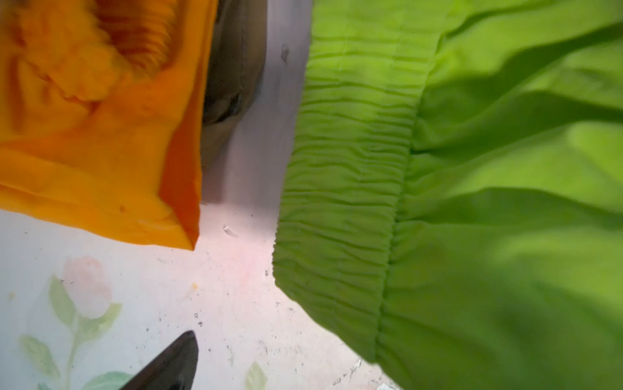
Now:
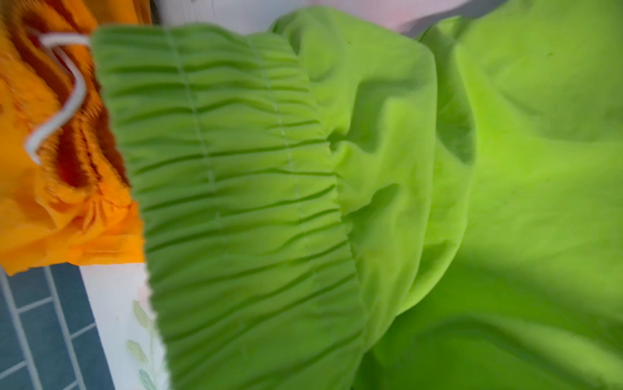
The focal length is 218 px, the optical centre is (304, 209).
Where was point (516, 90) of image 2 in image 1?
out of view
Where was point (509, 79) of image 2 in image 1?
out of view
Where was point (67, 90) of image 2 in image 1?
out of view
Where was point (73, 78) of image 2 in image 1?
out of view
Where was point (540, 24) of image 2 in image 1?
out of view
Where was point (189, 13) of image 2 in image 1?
out of view
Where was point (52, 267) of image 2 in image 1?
out of view
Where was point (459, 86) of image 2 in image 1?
out of view
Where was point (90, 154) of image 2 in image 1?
out of view
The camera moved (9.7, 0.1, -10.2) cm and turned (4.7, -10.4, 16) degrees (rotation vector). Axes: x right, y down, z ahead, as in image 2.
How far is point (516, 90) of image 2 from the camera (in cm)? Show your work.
Same point in image 1: out of view, so can't triangulate
Estimated depth ~ 15.3 cm
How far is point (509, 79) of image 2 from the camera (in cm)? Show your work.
Same point in image 1: out of view, so can't triangulate
Estimated depth ~ 15.3 cm
